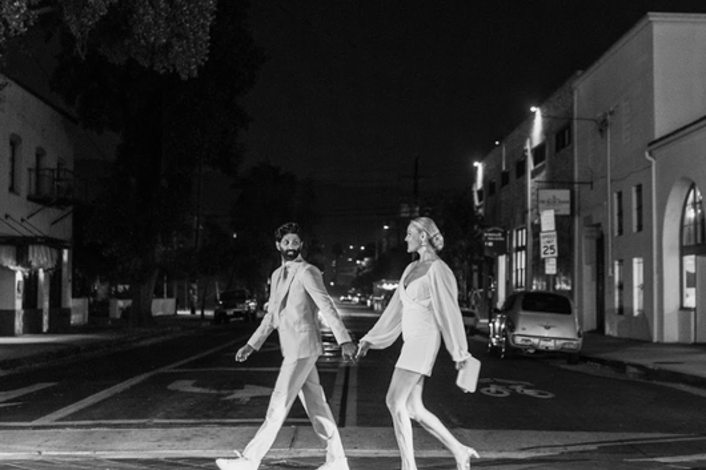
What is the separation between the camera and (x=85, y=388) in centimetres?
1509

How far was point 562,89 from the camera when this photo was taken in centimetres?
4038

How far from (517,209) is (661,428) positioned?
40778 millimetres

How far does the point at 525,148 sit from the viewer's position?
49.2 m

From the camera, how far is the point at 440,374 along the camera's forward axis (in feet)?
57.3

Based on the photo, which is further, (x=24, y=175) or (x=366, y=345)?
(x=24, y=175)

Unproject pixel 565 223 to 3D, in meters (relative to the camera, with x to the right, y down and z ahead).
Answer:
(8.04, -0.45, 39.62)

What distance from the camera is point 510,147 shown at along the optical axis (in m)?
53.9

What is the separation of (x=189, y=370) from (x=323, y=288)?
10827 millimetres

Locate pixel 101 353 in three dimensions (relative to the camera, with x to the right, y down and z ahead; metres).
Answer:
(-6.32, 2.99, 27.09)

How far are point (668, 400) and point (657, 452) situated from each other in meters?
4.95

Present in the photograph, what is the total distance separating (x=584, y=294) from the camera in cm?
3718

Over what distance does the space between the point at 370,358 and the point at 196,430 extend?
1071 centimetres

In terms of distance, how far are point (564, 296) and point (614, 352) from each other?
218cm

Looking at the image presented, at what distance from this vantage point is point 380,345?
7.25 metres

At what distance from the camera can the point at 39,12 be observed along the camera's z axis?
18.2m

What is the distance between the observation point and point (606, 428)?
1114cm

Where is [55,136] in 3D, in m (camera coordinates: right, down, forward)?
(-10.30, -3.42, 37.19)

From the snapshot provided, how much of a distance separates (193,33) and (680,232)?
14532 millimetres

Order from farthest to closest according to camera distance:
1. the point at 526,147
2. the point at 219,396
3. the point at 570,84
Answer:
the point at 526,147 > the point at 570,84 > the point at 219,396

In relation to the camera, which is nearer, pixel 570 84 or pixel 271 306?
pixel 271 306

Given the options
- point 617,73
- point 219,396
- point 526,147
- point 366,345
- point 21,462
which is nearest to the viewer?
point 366,345

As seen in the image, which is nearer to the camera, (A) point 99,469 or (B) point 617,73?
(A) point 99,469
